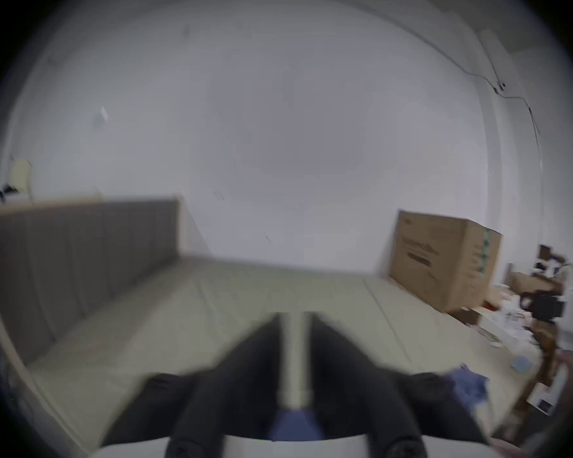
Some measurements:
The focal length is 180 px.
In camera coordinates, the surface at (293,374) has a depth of 0.373 meters.
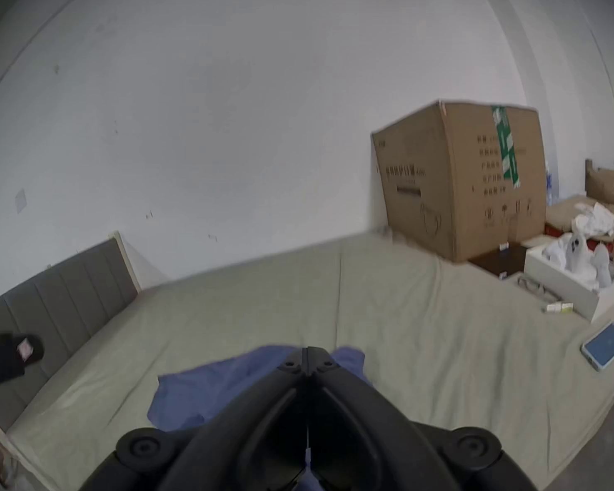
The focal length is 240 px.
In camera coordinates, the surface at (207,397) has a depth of 0.374 meters.
